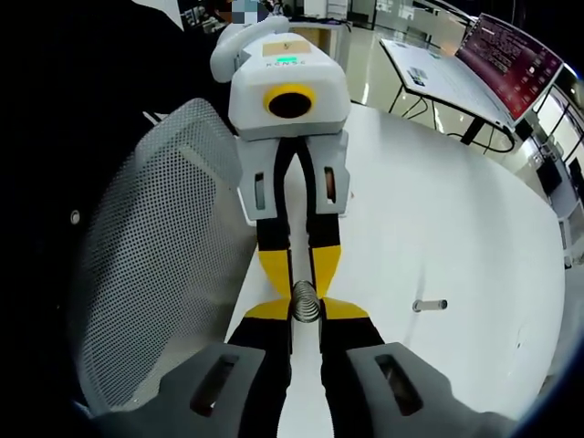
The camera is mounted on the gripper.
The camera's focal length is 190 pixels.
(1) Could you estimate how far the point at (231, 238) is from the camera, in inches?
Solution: The point at (231, 238) sits about 10 in away.
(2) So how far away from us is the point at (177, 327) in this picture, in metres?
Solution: Looks like 0.17 m.
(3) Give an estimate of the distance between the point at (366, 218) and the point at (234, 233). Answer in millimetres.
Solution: The distance is about 182 mm.
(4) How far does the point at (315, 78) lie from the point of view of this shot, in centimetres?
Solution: Close to 7 cm.
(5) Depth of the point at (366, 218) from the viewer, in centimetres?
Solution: I'd estimate 26 cm.
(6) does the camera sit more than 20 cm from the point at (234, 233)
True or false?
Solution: True.
